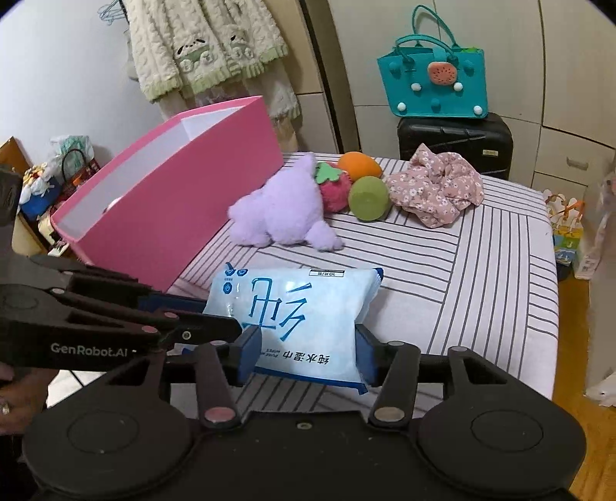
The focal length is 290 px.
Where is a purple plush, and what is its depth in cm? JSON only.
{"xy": [280, 208], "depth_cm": 25.7}
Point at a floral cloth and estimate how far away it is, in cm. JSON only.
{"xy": [437, 189], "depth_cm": 24.1}
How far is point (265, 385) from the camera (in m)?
0.191
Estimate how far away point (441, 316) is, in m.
0.192
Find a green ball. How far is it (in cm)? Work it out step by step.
Position in the image: (369, 198)
Edge pixels: (364, 176), (373, 221)
Size in pixels = √((373 - 364)² + (221 - 176)²) = 46 px
Real size ≈ 4.5 cm
Depth = focal length · real size / size in pixels = 290 · 4.5 / 46 = 28.4 cm
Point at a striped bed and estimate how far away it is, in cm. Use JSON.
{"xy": [481, 269], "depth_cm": 20.7}
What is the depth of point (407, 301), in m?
0.208
